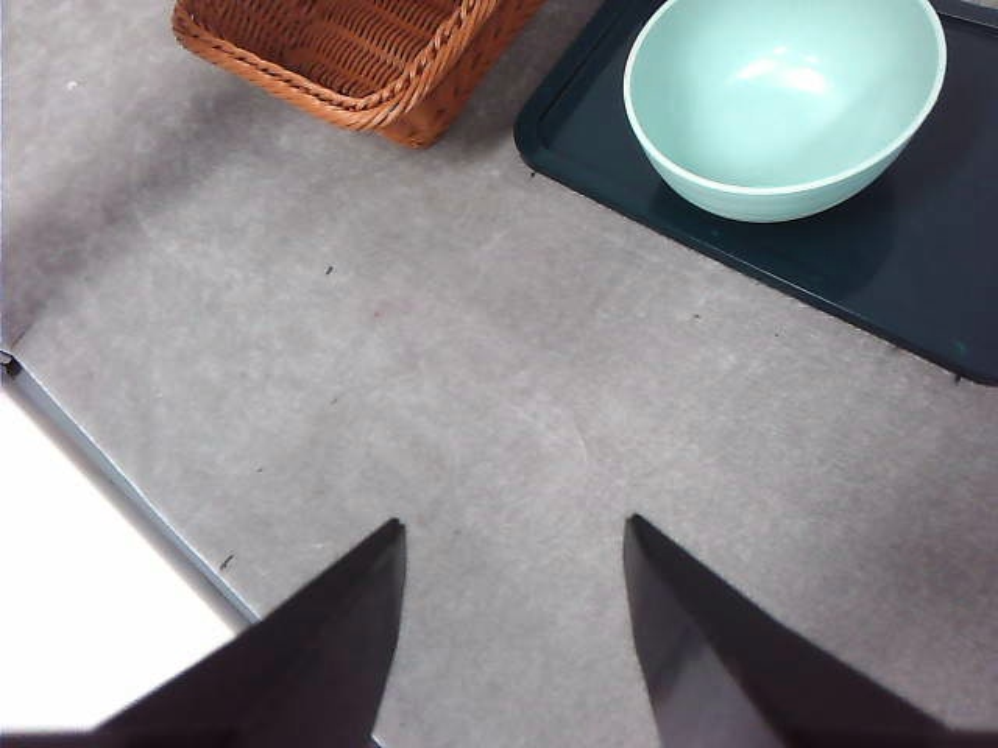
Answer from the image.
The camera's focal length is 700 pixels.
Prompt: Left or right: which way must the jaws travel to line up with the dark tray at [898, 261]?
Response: It's right for the dark tray at [898, 261].

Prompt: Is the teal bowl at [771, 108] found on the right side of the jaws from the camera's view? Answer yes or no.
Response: Yes

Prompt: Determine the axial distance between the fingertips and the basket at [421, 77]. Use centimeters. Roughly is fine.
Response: It's 25 cm.

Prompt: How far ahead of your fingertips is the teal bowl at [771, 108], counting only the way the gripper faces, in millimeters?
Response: I'd say 256 mm.

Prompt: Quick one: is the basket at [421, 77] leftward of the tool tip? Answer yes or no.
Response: Yes

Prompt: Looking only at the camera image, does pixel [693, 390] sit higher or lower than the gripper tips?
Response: In the camera image, pixel [693, 390] appears higher than the gripper tips.

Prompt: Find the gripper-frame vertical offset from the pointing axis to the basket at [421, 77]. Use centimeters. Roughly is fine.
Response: Go 8 cm up.

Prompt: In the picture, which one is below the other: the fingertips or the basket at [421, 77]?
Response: In the picture, the fingertips are below the basket at [421, 77].

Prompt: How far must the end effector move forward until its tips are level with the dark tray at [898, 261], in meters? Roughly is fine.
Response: 0.19 m forward.

